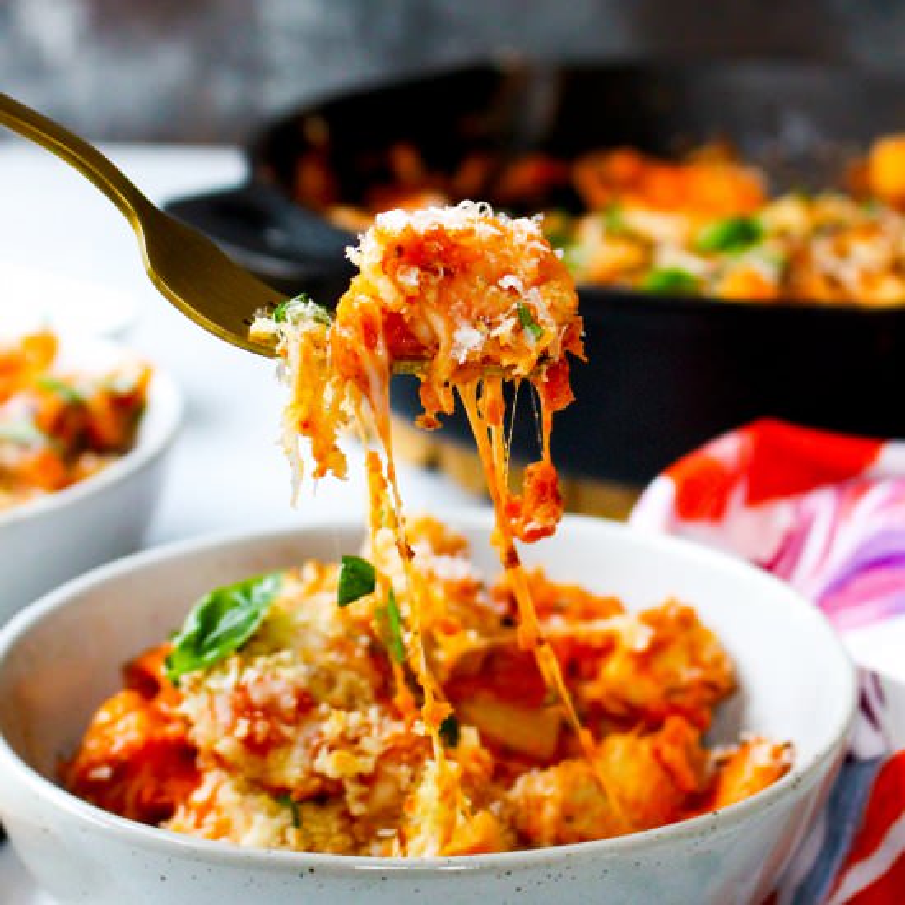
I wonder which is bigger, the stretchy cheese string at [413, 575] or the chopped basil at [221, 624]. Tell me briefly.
That's the stretchy cheese string.
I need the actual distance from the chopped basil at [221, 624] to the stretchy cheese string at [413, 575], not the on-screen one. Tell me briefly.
Approximately 4.1 cm.
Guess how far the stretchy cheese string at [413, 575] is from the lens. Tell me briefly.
It's 46.0 cm away.
